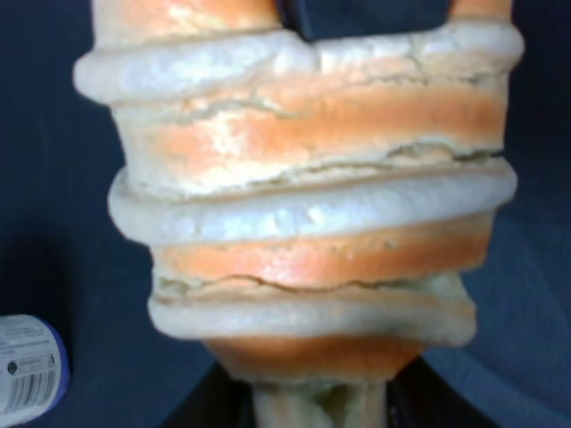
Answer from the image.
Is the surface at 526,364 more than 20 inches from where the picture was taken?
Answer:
no
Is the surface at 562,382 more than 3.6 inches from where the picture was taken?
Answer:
yes
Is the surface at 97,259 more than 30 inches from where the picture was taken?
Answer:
no
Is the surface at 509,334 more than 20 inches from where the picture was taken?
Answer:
no
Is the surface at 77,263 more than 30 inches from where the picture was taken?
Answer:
no
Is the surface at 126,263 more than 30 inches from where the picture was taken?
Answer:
no
